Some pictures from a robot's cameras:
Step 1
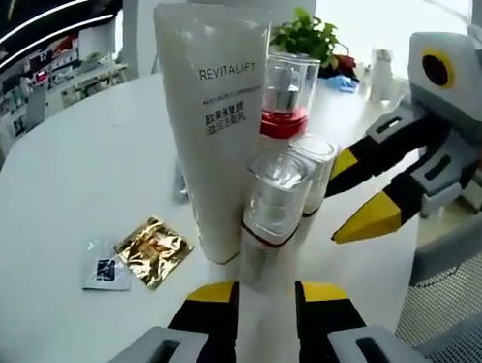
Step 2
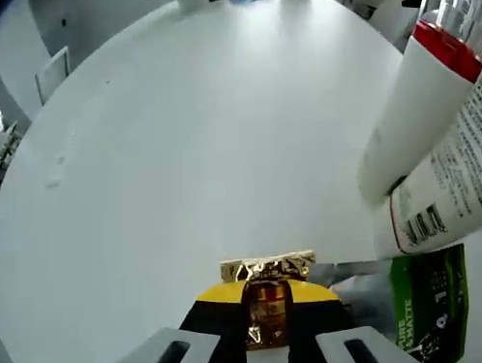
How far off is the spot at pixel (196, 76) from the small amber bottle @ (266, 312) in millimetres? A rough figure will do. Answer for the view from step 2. 278
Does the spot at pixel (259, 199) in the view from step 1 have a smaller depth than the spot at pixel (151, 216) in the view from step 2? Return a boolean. True
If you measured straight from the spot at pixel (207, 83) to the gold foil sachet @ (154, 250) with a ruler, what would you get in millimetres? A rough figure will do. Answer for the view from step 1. 171
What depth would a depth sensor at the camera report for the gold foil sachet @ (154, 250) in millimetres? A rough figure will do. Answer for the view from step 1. 183
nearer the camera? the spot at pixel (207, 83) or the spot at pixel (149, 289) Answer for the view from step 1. spot at pixel (207, 83)
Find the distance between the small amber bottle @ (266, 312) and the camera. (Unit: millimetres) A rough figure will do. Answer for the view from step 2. 99
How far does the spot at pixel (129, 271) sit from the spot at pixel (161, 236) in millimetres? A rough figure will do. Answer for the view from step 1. 51
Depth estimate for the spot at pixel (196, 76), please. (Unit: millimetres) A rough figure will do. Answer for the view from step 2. 253
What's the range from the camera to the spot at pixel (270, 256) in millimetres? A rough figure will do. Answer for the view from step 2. 127
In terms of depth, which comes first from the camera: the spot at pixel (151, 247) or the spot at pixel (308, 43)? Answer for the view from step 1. spot at pixel (151, 247)
